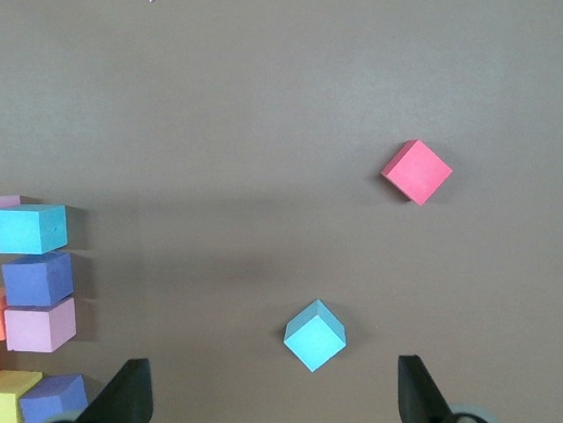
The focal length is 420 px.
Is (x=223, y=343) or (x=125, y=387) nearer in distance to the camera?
(x=125, y=387)

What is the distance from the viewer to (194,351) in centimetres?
64.1

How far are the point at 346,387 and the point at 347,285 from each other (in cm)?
16.0

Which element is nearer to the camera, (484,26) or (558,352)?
(484,26)

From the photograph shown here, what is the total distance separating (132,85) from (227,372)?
1.441ft

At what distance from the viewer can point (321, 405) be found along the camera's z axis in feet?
2.087

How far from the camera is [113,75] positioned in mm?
589

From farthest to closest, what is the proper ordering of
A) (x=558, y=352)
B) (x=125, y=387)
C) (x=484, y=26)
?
1. (x=558, y=352)
2. (x=484, y=26)
3. (x=125, y=387)

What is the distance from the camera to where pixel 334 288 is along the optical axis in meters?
0.606

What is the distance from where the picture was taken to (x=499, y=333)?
595 mm

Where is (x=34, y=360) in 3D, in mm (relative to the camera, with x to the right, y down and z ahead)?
(-382, 231, 668)

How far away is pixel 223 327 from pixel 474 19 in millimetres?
553

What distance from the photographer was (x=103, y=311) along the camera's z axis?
2.114 ft

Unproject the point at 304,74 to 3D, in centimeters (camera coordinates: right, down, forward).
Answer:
(3.2, -18.5, 56.5)

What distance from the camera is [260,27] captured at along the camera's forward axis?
0.561m

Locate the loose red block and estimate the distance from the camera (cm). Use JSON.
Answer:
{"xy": [418, 170], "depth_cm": 51.2}

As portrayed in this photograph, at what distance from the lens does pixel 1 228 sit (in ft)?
1.867

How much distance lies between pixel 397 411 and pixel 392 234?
0.274 meters

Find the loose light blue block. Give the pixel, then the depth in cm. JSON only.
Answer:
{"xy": [315, 335], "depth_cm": 55.9}
